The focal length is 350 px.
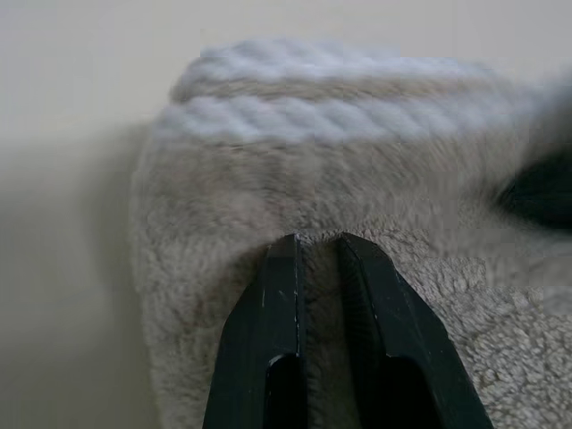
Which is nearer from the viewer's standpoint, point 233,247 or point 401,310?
point 401,310

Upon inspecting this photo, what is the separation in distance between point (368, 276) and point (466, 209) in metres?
0.05

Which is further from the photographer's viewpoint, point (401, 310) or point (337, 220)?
point (337, 220)

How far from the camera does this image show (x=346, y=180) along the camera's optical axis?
0.10 meters

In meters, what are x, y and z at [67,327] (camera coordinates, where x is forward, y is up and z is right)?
(0.081, -0.026, -0.051)

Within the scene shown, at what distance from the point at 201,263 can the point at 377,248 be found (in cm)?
4.2

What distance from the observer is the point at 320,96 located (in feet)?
0.31

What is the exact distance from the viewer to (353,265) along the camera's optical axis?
3.01 inches

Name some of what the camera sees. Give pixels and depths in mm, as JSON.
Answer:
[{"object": "beige terry towel", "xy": [340, 189], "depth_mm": 95}]

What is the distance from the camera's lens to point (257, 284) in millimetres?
70

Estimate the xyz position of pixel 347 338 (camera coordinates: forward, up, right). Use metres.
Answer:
(0.079, -0.028, 0.014)

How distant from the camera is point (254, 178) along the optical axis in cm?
9.2

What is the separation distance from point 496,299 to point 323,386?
0.05m

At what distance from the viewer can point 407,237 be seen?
0.10 meters

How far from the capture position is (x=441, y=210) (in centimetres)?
10.0

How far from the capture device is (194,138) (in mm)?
89

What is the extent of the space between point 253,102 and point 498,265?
7.8 centimetres

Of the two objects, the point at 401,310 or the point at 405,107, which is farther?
the point at 405,107
